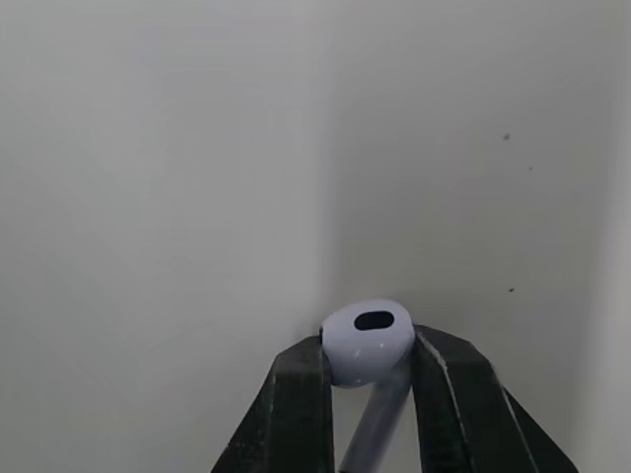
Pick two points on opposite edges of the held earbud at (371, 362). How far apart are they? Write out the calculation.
Physical span ≈ 2.8 cm
Edge pixels: (364, 302), (383, 456)
Apparent span = sqrt((383 - 364)^2 + (456 - 302)^2) = 155 px
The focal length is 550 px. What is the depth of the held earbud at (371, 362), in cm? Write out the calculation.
Depth = focal length * physical span / apparent span = 550 * 2.8 / 155 = 9.9 cm
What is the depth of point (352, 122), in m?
0.10
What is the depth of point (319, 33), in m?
0.09
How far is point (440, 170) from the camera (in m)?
0.10
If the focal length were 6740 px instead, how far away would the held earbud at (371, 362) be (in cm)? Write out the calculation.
Depth = focal length * physical span / apparent span = 6740 * 2.8 / 155 = 121.8 cm
